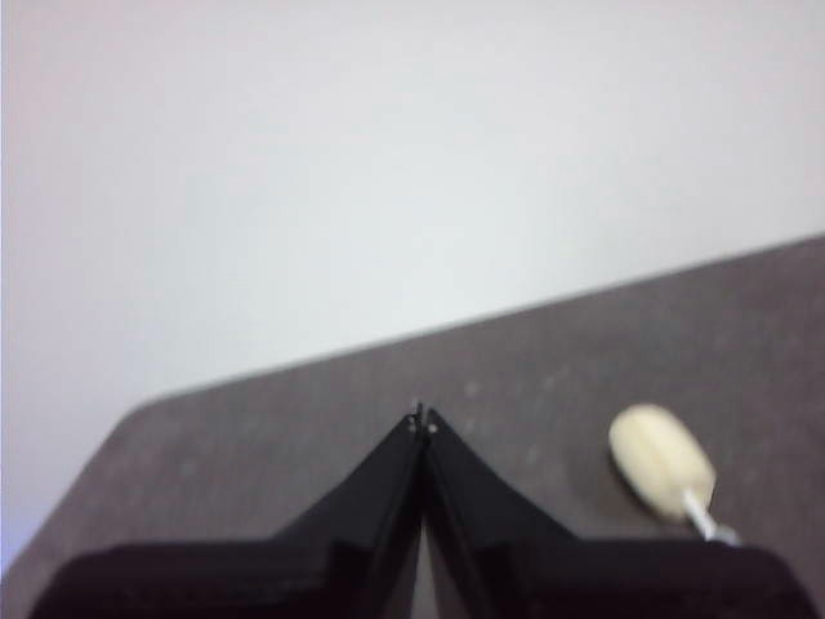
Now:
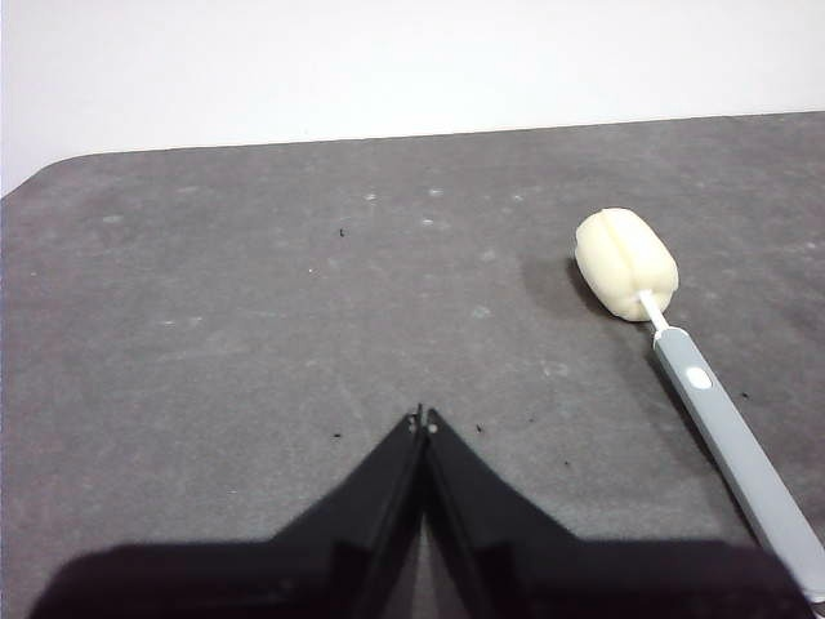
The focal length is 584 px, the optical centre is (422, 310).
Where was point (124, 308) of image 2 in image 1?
hidden
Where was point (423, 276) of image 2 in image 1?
hidden
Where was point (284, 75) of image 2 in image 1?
[322, 300]
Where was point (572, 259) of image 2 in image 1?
[611, 455]
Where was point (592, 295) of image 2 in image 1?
[637, 493]
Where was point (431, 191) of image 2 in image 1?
[468, 388]
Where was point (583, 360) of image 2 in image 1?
hidden
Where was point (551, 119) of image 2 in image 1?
[565, 291]
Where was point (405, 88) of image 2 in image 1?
[429, 290]
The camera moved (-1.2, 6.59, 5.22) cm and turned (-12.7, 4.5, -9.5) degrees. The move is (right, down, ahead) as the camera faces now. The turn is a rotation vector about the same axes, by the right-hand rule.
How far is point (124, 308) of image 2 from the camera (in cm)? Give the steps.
Match in image 1: hidden, so can't triangulate
Estimated depth ≈ 40.8 cm
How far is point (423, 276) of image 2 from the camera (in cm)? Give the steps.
Match in image 1: hidden, so can't triangulate
Estimated depth ≈ 43.6 cm
